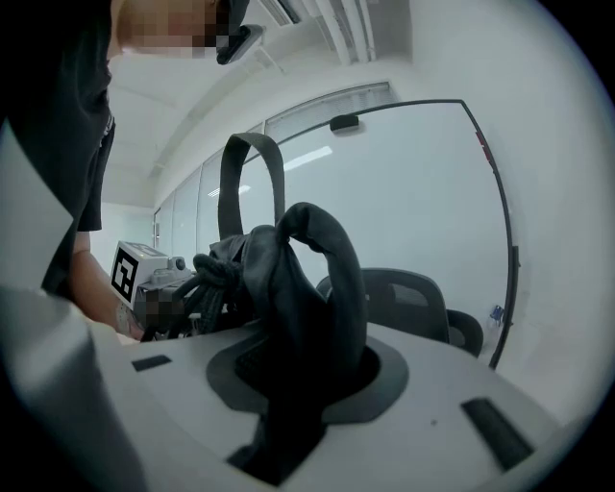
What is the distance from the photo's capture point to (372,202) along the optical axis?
0.445 metres

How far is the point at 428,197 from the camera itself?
364mm

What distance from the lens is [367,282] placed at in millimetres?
340

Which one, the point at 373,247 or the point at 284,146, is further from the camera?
the point at 284,146

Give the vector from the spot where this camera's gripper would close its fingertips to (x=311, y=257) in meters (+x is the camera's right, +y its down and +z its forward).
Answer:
(0.016, -0.009, 0.429)

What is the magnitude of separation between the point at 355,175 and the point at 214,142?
6.562 ft

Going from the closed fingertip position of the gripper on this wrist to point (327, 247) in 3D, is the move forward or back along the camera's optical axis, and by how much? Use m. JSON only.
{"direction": "back", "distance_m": 0.036}

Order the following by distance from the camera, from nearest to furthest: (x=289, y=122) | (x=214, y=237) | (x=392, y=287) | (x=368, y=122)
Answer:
(x=392, y=287) < (x=368, y=122) < (x=289, y=122) < (x=214, y=237)

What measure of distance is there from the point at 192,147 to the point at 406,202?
300.2 centimetres

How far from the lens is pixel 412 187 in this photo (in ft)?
1.263

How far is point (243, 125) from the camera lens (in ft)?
3.994

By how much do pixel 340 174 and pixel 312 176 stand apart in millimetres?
115

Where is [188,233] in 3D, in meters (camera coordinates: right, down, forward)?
(-1.632, -0.167, 1.629)

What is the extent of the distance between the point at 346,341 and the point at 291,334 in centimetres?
3.0

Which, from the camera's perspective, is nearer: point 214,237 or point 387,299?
point 387,299

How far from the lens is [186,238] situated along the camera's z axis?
165.6cm

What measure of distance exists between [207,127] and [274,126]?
1.537 metres

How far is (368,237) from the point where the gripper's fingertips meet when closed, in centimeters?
40.5

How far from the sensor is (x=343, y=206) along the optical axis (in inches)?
19.25

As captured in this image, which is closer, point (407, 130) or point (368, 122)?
point (407, 130)

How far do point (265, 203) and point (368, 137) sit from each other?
0.520 m

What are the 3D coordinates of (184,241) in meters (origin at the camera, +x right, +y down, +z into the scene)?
(-1.762, -0.052, 1.685)

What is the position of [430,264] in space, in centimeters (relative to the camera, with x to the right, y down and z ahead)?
(36.5, 5.9, 36.3)

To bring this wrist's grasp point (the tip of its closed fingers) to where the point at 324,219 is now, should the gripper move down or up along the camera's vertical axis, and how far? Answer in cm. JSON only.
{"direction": "up", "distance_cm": 6.6}

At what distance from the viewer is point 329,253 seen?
71 millimetres

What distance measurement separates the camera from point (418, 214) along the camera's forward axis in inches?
14.95

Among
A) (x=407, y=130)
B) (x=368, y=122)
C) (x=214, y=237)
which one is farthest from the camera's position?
(x=214, y=237)
